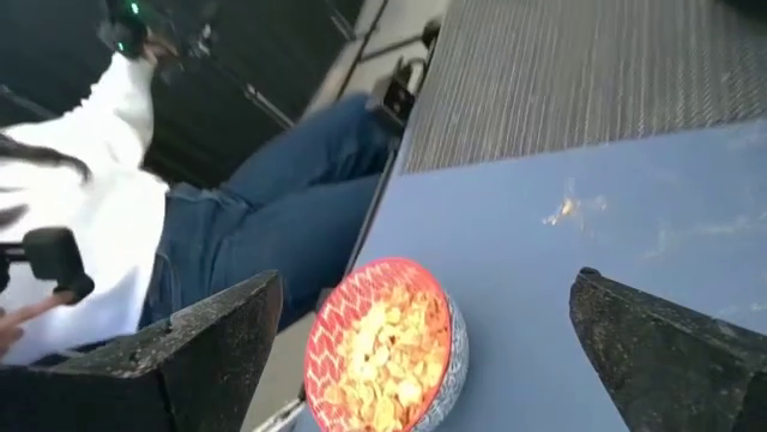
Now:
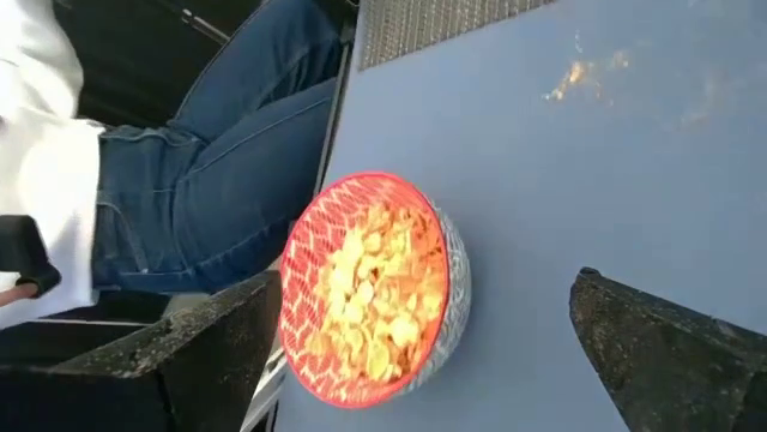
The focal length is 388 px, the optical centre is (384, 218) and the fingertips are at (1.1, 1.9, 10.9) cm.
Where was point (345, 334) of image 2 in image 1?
[359, 389]
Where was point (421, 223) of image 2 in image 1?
[434, 306]
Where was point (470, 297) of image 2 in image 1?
[467, 369]
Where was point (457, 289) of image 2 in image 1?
[456, 361]
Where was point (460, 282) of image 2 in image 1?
[459, 355]
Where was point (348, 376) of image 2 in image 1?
[356, 426]
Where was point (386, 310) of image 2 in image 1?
[396, 372]
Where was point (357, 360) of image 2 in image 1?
[366, 414]
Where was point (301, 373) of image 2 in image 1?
[318, 416]
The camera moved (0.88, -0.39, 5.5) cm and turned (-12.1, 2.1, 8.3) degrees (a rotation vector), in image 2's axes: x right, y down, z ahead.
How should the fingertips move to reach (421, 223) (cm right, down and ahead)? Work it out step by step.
Same point in image 1: (434, 306)
Lens distortion: small
Without the rotation = (434, 306) rotated by (12.1, -2.1, -8.3) degrees = (425, 216)
Disparity in y = 216 - 223 = -7 px, too small to triangulate
Estimated depth ≈ 18.8 cm
Right of the camera = (x - centre x) · depth / focal length = (421 - 384) · 18.8 / 388 = 1.8 cm
Down from the camera = (y - centre y) · depth / focal length = (223 - 218) · 18.8 / 388 = 0.2 cm
From the fingertips = (right, down, depth) - fingertips = (1.8, 0.2, 18.8) - (1.1, 1.9, 10.9) = (0.7, -1.7, 7.9) cm
Between the fingers? no
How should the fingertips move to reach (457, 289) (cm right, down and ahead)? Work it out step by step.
Same point in image 1: (456, 361)
Lens distortion: small
Without the rotation = (456, 361) rotated by (12.1, -2.1, -8.3) degrees = (451, 263)
Disparity in y = 263 - 289 = -26 px
Pixels from centre = 263 - 218 = 45 px
Depth = (focal length · move down - pixels from centre · move ahead) / disparity = (388 · (-0.39) - 45 · 5.5) / (-26) = (-151.32 - 247.5) / (-26) = -398.82 / (-26) = 15.3 cm
Right of the camera = (x - centre x) · depth / focal length = (457 - 384) · 15.3 / 388 = 2.9 cm
Down from the camera = (y - centre y) · depth / focal length = (289 - 218) · 15.3 / 388 = 2.8 cm
From the fingertips = (right, down, depth) - fingertips = (2.9, 2.8, 15.3) - (1.1, 1.9, 10.9) = (1.8, 0.9, 4.4) cm
Between the fingers? no
